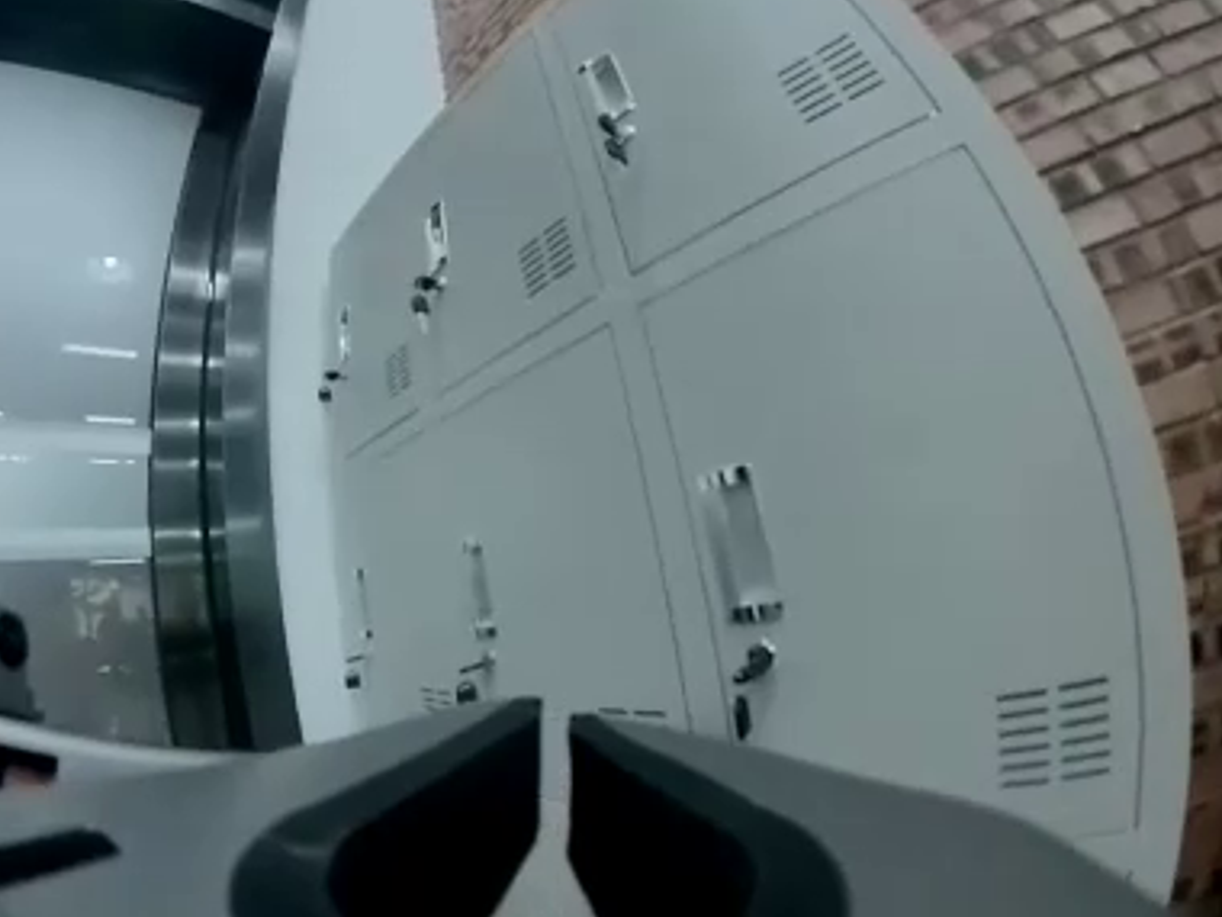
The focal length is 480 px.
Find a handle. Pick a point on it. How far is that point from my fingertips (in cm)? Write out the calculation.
Where the fingertips would meet: at (529, 682), depth ≈ 10.7 cm
Handle: at (734, 529), depth ≈ 31.9 cm
Ahead = object depth - fingertip depth = 31.9 - 10.7 = 21.2 cm
Right of the fingertips ≈ 12.7 cm
Down from the fingertips ≈ -0.2 cm
Total distance = √(ahead² + right² + down²) = √(21.2² + 12.7² + (-0.2)²) = 24.7 cm
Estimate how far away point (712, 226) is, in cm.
33.9
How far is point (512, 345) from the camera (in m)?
0.484
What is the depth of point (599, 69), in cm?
42.2
